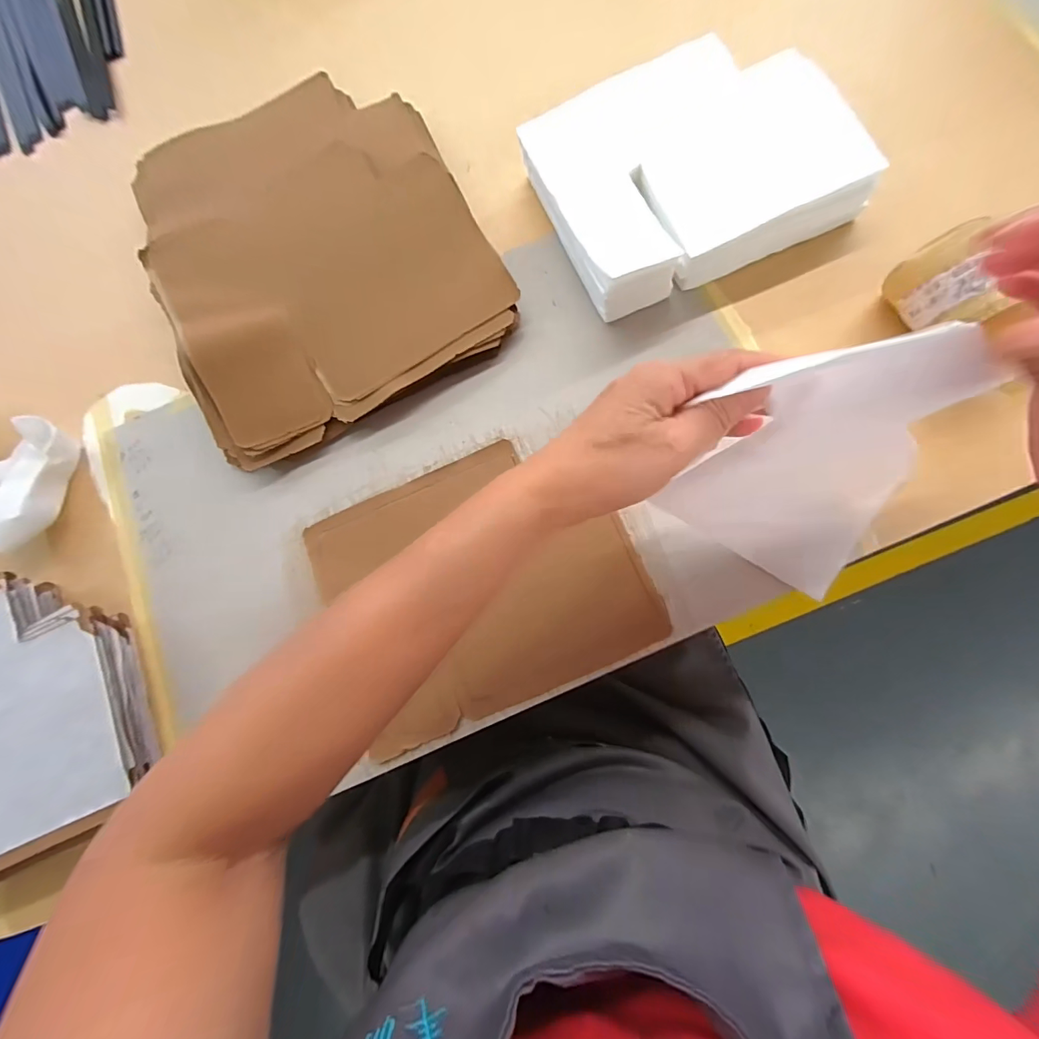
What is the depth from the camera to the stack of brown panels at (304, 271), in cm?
37.0
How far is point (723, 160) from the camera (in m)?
0.338
